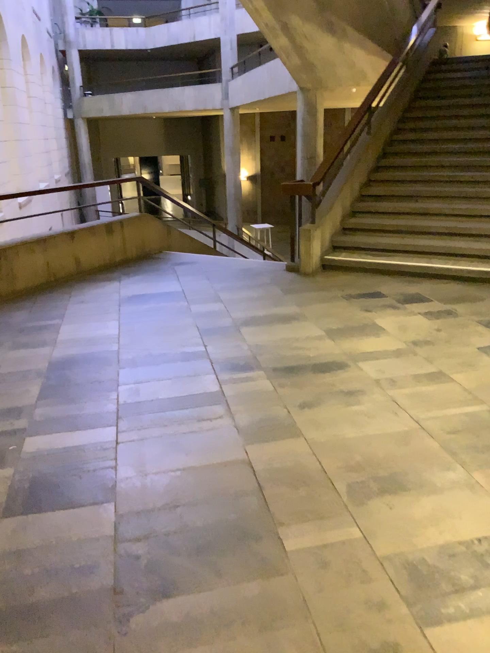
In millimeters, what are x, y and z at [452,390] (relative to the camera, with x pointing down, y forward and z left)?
(404, 3080, -1183)

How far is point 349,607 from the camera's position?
5.62ft

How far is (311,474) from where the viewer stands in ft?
7.81

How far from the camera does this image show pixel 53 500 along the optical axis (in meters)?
2.26

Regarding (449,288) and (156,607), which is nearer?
(156,607)

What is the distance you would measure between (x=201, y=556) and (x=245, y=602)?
0.84ft

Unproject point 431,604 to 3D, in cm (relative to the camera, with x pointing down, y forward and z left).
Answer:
(90, 170, -59)

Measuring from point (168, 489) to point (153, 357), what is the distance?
1.47 meters

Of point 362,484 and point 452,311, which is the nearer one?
point 362,484

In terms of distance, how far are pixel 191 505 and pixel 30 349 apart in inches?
85.5

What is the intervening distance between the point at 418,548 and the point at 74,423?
1794 mm

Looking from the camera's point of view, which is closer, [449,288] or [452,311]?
[452,311]

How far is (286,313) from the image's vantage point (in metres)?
4.43

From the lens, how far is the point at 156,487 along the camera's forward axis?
7.63 feet

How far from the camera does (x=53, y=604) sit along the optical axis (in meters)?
1.75

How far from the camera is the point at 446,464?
242 cm

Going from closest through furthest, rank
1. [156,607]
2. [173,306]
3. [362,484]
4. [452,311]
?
[156,607], [362,484], [452,311], [173,306]

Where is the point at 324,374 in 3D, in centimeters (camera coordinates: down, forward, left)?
(34, 333, -49)

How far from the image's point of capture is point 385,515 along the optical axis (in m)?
2.12

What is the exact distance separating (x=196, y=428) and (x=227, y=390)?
44cm

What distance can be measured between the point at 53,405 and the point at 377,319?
8.13 ft

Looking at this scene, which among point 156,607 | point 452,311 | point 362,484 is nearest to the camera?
point 156,607

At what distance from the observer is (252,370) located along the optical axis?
11.2 feet
